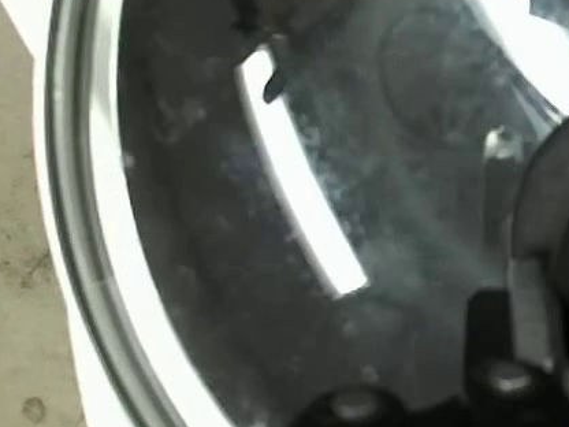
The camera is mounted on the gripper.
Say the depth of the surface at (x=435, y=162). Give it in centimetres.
21.3
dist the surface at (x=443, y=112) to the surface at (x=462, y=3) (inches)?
0.9
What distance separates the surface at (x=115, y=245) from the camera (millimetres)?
231
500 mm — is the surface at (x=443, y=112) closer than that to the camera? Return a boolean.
true
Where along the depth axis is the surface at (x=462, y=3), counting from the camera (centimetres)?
20.5
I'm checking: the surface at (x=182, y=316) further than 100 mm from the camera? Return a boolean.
true
